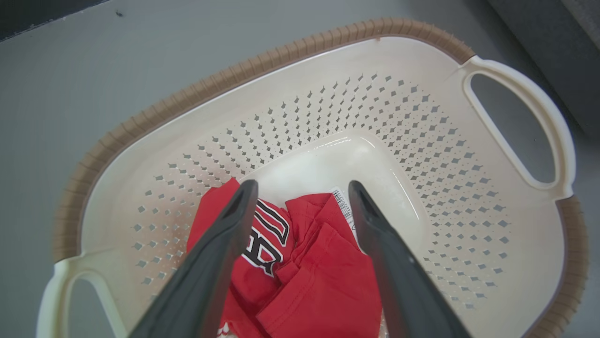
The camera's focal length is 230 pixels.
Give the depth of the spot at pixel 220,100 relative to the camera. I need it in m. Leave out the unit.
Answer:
0.18
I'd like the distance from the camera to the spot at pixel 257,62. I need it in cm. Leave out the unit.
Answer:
17
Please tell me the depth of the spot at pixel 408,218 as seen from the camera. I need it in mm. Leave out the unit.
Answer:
285
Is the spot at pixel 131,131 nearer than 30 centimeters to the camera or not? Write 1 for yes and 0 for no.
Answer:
1
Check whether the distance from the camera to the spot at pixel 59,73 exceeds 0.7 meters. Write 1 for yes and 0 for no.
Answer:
0
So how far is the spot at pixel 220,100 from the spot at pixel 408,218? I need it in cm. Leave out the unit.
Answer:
25
